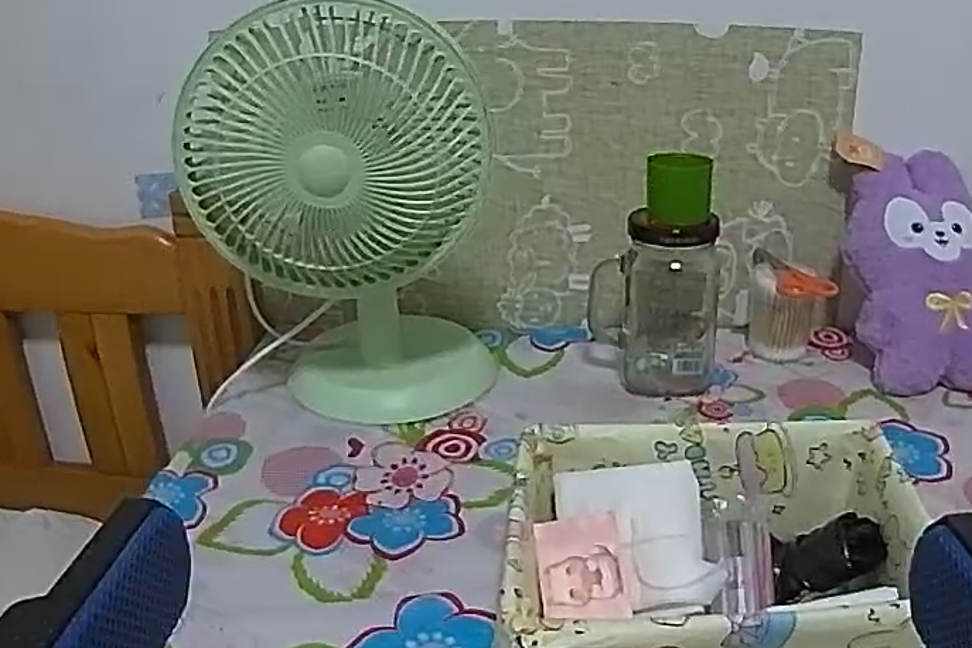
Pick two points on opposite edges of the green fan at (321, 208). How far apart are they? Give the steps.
Actual size ~ 20.3 cm
Endpoints: (191, 212), (478, 205)
Size in pixels = sqrt((478 - 191)**2 + (212 - 205)**2) = 287 px
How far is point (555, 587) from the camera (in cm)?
37.8
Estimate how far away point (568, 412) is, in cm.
67.0
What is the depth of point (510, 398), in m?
0.695
